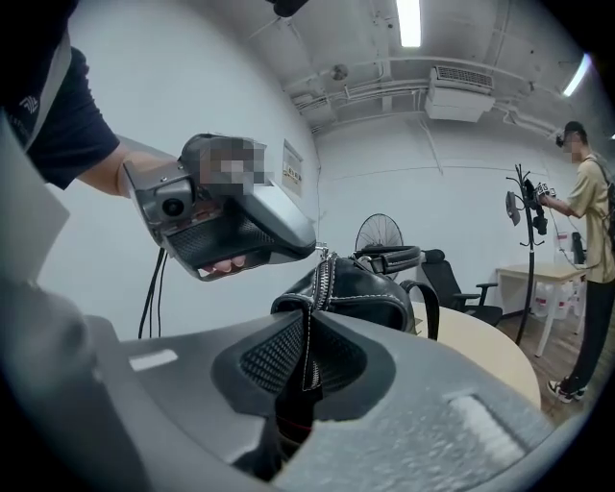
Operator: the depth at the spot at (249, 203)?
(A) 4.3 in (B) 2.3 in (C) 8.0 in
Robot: (A)
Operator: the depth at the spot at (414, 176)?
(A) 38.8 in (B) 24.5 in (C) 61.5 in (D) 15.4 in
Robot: (C)
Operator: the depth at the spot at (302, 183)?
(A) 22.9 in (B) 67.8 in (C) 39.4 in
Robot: (B)
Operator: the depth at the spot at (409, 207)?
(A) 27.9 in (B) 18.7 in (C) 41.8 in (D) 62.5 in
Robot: (D)
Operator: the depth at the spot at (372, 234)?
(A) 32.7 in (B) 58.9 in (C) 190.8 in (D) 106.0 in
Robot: (B)
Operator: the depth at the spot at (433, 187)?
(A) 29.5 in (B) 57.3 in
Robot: (B)
